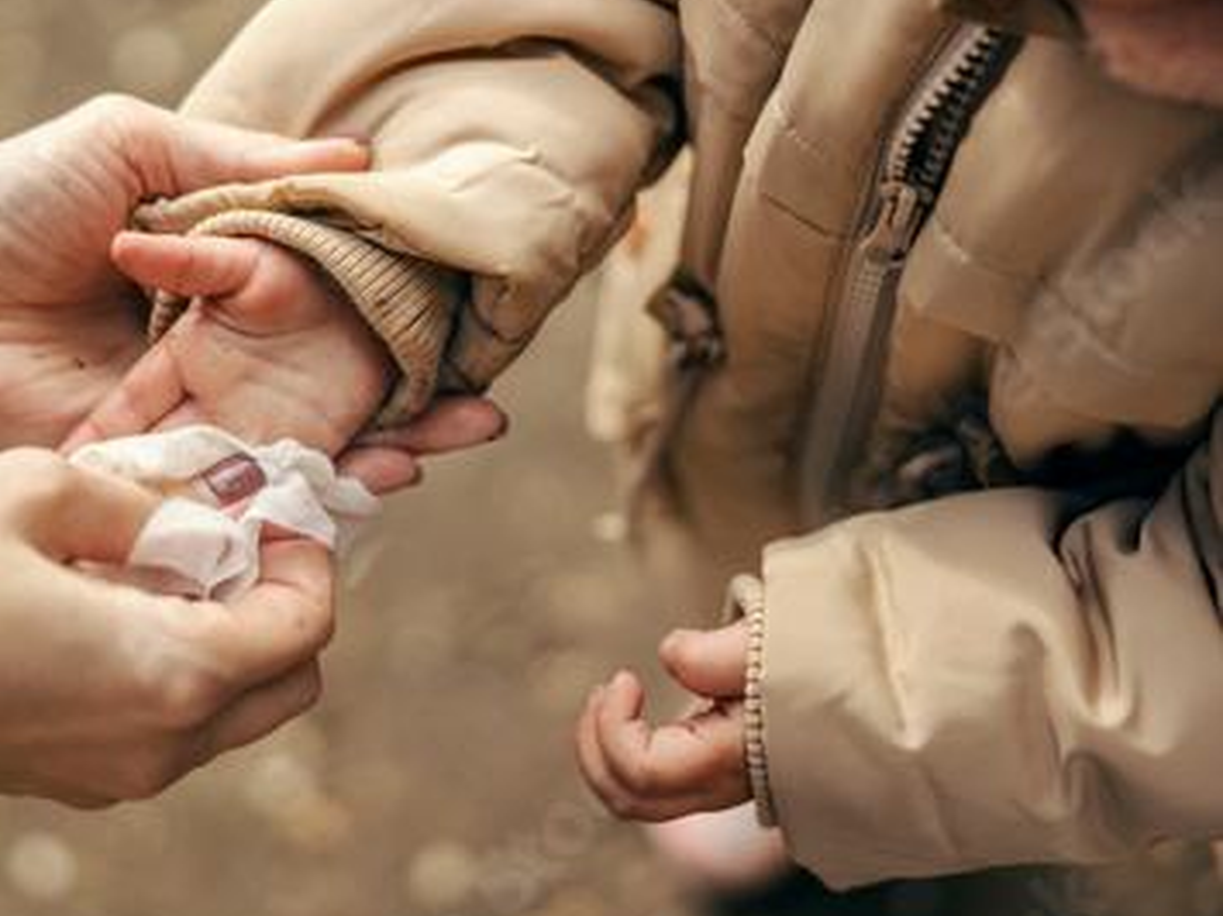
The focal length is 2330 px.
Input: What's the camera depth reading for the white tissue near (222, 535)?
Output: 55 centimetres
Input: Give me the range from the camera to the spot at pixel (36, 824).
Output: 80 centimetres
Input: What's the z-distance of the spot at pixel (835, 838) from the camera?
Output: 53 centimetres
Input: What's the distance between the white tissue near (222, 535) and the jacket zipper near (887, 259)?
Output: 17 centimetres
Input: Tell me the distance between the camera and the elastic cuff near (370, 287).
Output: 55 centimetres
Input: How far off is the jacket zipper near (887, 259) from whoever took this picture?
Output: 52 centimetres
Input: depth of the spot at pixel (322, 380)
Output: 57 centimetres
